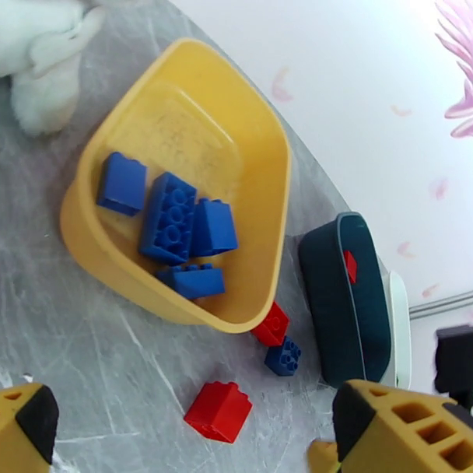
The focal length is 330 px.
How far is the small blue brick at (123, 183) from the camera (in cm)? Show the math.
True span ≈ 4.1 cm
Endpoints: (118, 212), (129, 158)
Apparent span = √((129 - 118)² + (212 - 158)²) = 55 px
Depth = focal length × true span / apparent span = 330 × 4.1 / 55 = 24.6 cm
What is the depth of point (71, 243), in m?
0.186
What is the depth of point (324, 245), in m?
0.371
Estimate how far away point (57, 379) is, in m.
0.175
